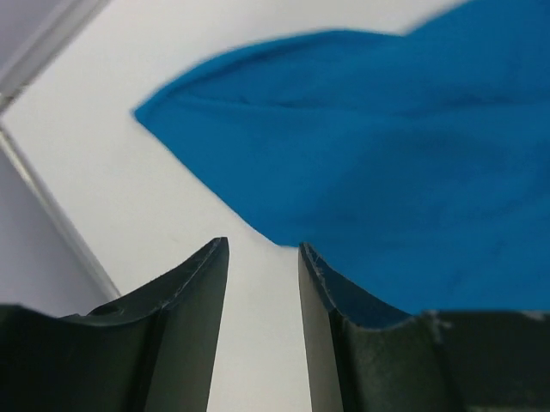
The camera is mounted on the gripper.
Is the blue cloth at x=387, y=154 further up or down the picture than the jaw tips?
up

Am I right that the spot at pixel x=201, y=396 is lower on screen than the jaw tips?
yes

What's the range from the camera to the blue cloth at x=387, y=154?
0.309 m

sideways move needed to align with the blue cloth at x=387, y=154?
0.107 m to the right

